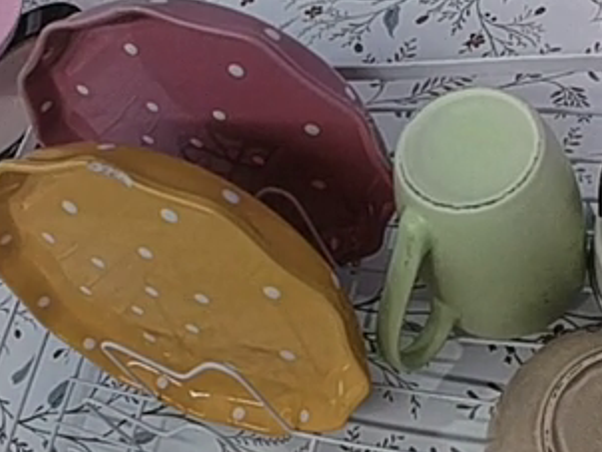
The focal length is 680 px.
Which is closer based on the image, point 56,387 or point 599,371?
point 599,371

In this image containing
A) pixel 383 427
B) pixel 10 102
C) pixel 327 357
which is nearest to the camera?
pixel 327 357

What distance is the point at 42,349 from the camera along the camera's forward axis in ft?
1.481

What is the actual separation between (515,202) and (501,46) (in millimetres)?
231

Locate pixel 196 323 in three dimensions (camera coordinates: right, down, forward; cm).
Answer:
(-4.6, 4.3, 29.5)

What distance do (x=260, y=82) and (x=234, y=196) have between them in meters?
0.070

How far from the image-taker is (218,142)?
326mm

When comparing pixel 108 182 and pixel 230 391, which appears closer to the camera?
pixel 108 182

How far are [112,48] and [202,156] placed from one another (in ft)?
0.248

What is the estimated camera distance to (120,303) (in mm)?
314

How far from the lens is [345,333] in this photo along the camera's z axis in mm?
242

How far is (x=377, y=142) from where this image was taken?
0.901 feet

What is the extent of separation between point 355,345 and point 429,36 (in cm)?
27.7

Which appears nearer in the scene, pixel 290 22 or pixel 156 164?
pixel 156 164

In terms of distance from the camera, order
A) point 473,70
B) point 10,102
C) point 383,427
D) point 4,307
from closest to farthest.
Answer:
point 383,427, point 473,70, point 4,307, point 10,102

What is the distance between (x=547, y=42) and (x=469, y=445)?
0.259m

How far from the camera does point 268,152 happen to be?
1.040ft

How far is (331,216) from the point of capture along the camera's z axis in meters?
0.330

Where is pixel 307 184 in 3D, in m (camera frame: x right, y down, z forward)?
(0.003, -0.020, 0.322)

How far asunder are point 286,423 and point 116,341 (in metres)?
0.093

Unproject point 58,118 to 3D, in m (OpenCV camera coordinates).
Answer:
(-0.127, -0.057, 0.339)

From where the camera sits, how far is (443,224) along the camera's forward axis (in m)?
0.238

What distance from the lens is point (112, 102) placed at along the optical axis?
32.1cm
